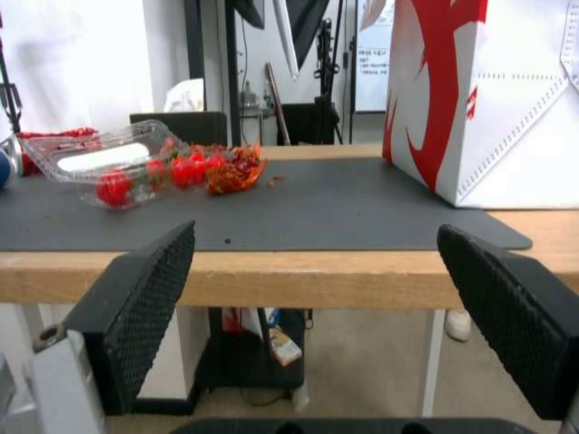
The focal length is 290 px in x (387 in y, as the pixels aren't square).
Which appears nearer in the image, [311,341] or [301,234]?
[301,234]

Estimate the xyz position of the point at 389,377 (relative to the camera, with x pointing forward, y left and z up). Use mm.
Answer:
(1198, -407, -490)

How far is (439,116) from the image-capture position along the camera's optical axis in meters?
0.318

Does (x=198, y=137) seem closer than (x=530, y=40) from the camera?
No

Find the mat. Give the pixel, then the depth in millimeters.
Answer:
[332,205], 320 millimeters

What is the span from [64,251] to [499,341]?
0.293m

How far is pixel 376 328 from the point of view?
57.62 inches

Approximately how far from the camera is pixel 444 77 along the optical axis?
0.306 metres

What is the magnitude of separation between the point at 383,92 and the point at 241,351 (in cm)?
200.1

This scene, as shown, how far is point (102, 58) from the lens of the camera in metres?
0.781

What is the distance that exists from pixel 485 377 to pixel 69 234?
1416 millimetres

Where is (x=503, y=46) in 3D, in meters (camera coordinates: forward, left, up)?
(0.263, -0.194, 0.117)

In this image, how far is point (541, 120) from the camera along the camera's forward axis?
0.276 meters

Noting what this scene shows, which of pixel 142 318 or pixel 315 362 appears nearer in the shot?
pixel 142 318

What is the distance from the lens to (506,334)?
0.084 meters

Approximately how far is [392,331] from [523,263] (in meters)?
1.486

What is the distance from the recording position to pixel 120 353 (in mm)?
70

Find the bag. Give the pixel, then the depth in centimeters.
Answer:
(495,102), 27.2 centimeters

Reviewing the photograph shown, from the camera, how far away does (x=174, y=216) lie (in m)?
0.306
